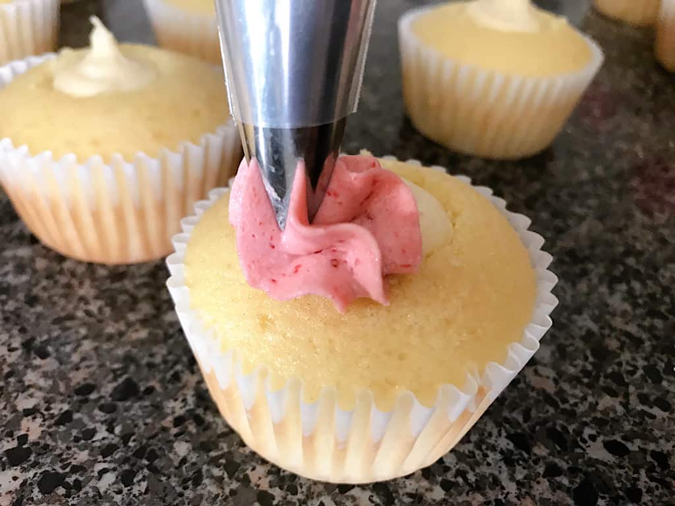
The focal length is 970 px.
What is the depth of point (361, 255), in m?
0.169
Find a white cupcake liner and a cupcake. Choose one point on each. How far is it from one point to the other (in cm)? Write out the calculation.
White cupcake liner: pixel (364, 424), depth ≈ 17.7 cm
Cupcake: pixel (359, 313), depth ≈ 17.7 cm
Gap across the image ≈ 2.0 cm
Depth gap = 17.7 - 17.7 = 0.0 cm
Total distance = √(gap across the image² + depth gap²) = √(2.0² + 0.0²) = 2.0 cm
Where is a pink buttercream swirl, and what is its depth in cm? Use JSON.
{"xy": [332, 238], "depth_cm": 16.8}
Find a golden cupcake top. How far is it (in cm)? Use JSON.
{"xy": [374, 333], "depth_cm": 17.5}
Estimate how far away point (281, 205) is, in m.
0.164
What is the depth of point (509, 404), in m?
0.217
